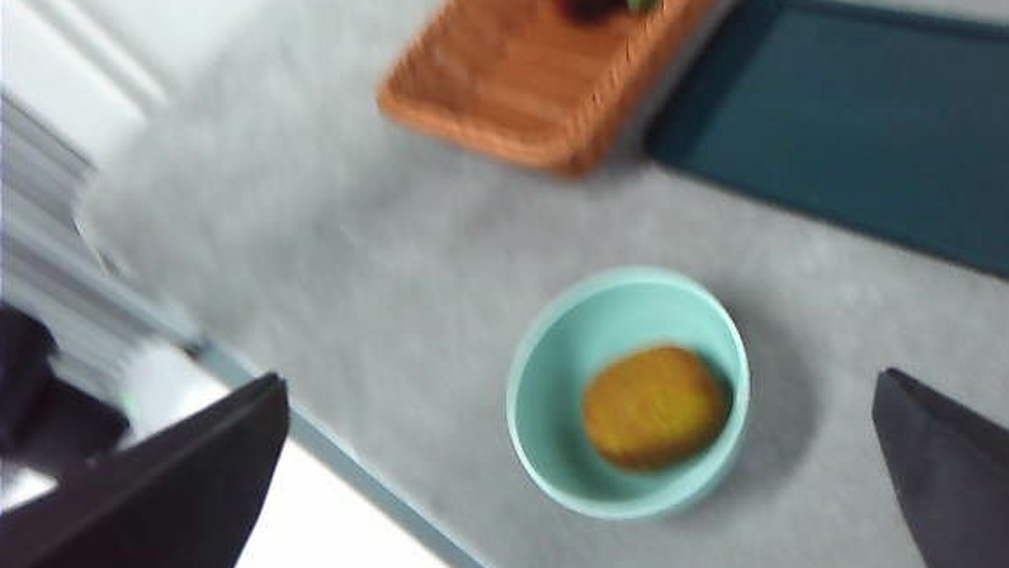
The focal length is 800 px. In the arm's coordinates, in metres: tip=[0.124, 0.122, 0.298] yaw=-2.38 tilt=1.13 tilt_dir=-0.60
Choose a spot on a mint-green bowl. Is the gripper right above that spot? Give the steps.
Mint-green bowl: pixel (623, 312)
Going straight down, the gripper lands: below the image
Error right in the image ≈ -0.079 m
Error up in the image ≈ 0.179 m
Image right, in the arm's axes = (cos(yaw), sin(yaw)) = (cos(-2.38), sin(-2.38)) = (-0.724, -0.690)
Image up, in the arm's axes = (-sin(yaw), cos(yaw)) = (0.690, -0.724)
Move = error right × image right + error up × image up = -0.079 × (-0.724, -0.690) + 0.179 × (0.690, -0.724) = (0.181, -0.075) m
Target = tip + move = (0.124, 0.122) + (0.181, -0.075) = (0.305, 0.047) m
Distance to move = √(0.181² + (-0.075)²) = 0.196 m
Lined up (within 0.02 m)? 0.196 ≥ 0.02, so no
